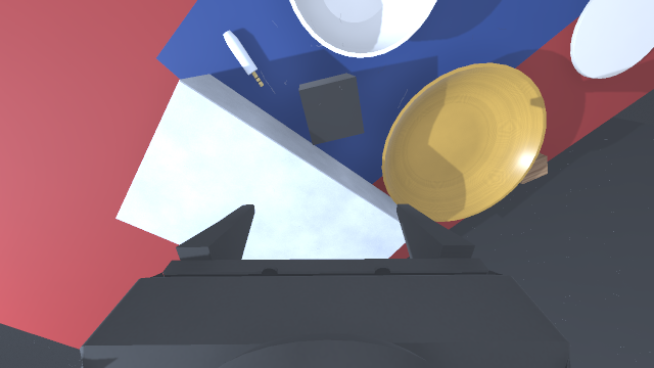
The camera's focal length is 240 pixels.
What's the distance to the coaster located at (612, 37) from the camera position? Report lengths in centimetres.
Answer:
The camera is 23.5 cm from the coaster located at (612, 37).
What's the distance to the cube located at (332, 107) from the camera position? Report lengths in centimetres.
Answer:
The camera is 20.2 cm from the cube located at (332, 107).
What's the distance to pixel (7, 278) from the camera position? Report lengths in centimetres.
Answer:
The camera is 31.1 cm from pixel (7, 278).
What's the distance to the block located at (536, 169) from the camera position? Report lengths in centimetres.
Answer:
The camera is 28.4 cm from the block located at (536, 169).
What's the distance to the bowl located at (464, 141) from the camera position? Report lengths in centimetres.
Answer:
The camera is 27.2 cm from the bowl located at (464, 141).
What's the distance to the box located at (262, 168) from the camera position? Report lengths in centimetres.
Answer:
The camera is 20.4 cm from the box located at (262, 168).
